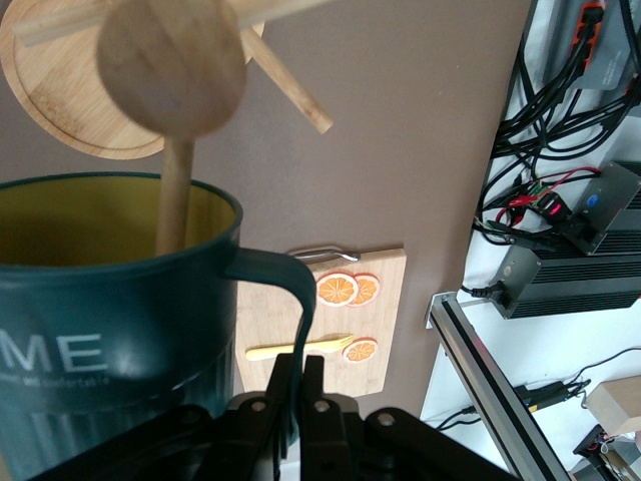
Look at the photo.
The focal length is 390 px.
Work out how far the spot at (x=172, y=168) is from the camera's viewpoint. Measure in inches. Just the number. 4.7
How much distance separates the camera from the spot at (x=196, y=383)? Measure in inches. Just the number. 4.7
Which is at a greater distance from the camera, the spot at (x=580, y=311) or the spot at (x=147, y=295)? spot at (x=580, y=311)
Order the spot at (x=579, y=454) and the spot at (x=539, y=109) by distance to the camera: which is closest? spot at (x=539, y=109)
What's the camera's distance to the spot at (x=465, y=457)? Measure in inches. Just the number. 3.8
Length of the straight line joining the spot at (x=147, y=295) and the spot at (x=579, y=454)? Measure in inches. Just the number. 63.2
